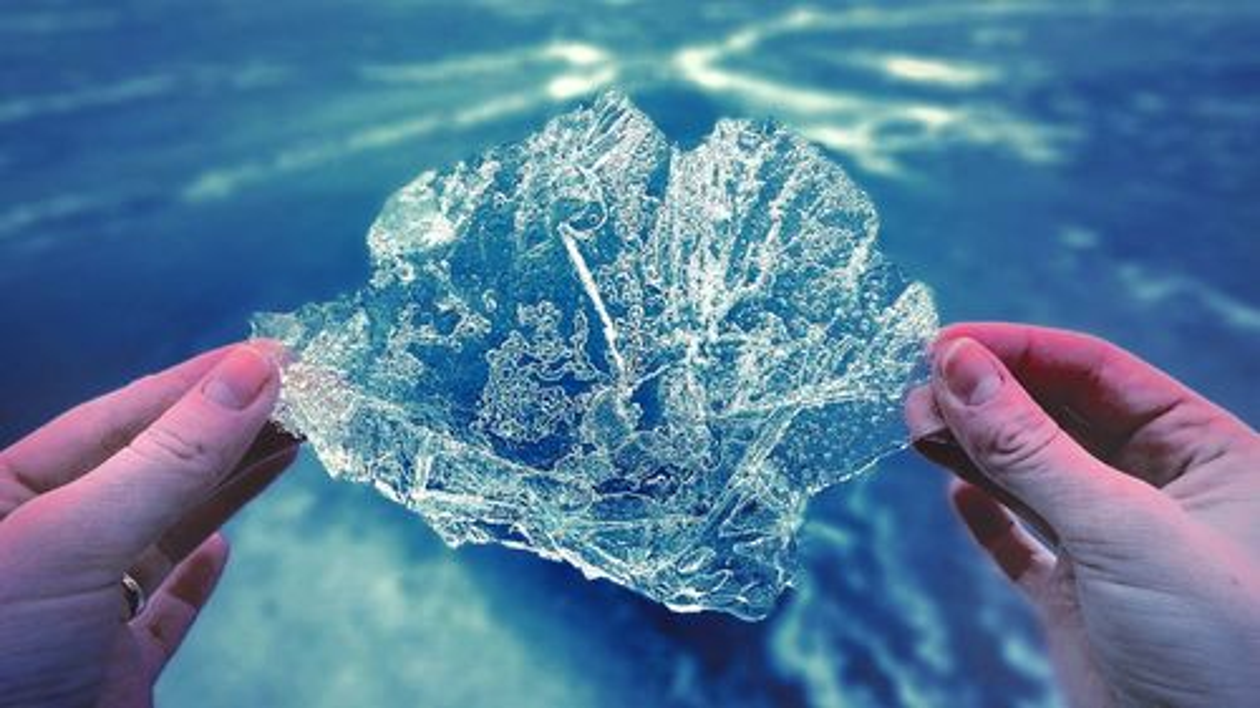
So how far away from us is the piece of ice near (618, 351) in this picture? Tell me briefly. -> Looks like 41.5 cm.
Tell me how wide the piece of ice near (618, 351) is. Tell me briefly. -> 17.5 cm wide.
